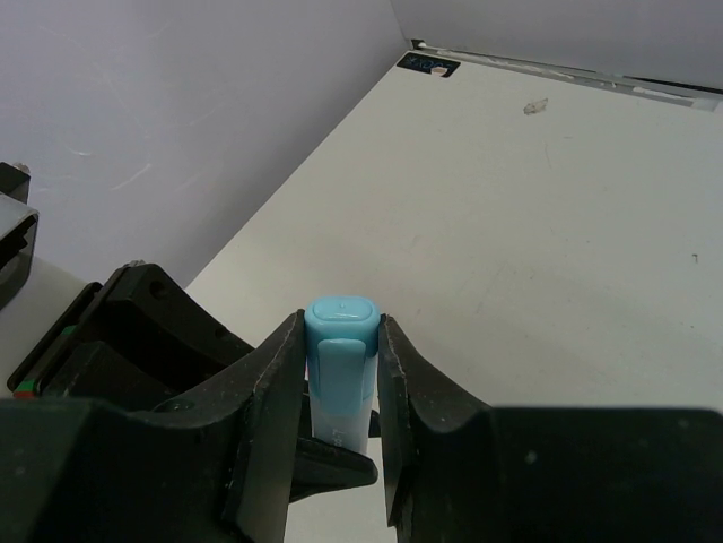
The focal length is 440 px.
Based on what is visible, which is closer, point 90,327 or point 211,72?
point 90,327

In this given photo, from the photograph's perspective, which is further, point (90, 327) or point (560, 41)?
point (560, 41)

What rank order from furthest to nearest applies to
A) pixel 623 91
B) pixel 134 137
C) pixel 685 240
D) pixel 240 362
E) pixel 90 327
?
pixel 134 137 > pixel 623 91 > pixel 685 240 > pixel 90 327 > pixel 240 362

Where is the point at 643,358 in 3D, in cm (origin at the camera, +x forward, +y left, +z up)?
(36.7, -23.6, -6.7)

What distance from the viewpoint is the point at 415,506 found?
66 millimetres

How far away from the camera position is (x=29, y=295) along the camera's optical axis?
15.0 cm

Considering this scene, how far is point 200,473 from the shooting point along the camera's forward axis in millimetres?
53

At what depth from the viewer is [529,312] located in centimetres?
42.3

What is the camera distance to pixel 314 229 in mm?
588

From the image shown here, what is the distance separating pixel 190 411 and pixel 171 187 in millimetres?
614

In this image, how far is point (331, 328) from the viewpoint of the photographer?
0.131 meters

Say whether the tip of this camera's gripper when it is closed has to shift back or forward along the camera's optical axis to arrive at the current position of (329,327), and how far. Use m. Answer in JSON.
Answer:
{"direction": "back", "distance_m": 0.018}

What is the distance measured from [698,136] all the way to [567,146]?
12.1 cm

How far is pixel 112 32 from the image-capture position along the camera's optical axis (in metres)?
0.489

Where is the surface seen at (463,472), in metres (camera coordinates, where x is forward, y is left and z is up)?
(0.041, -0.009, -0.018)

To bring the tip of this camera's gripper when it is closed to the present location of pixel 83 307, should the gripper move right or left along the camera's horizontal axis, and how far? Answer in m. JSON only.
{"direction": "left", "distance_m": 0.097}

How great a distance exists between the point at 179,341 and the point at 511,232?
1.272 feet

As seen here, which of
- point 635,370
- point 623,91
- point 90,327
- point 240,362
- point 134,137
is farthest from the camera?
point 134,137

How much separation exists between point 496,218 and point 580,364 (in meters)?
0.180

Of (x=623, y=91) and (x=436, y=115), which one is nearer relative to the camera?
(x=623, y=91)

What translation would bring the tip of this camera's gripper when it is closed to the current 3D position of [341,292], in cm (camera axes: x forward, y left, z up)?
(37.2, 1.7, 0.0)

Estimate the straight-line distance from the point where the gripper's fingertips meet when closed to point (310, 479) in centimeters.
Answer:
7.0

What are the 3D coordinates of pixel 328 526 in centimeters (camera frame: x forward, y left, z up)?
(40.0, 3.1, -22.6)

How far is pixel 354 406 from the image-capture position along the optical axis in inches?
6.08

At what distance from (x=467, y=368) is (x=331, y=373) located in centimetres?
30.5

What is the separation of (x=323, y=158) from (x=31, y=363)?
55.1 cm

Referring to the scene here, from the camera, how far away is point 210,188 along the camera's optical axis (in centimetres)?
65.7
